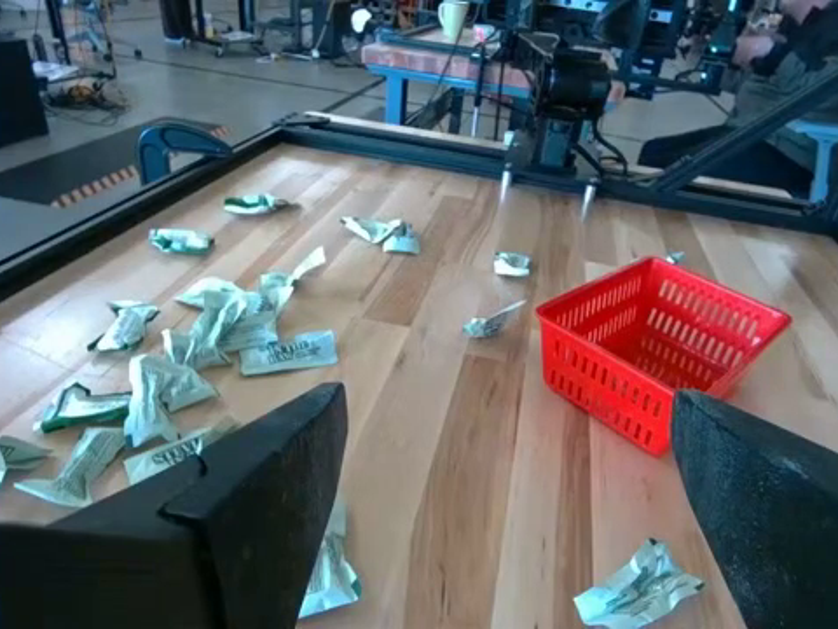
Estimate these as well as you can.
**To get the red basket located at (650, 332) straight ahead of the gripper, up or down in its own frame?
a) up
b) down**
b

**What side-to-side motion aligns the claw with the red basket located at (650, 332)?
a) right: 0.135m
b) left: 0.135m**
a

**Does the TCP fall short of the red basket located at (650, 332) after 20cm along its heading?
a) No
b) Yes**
b

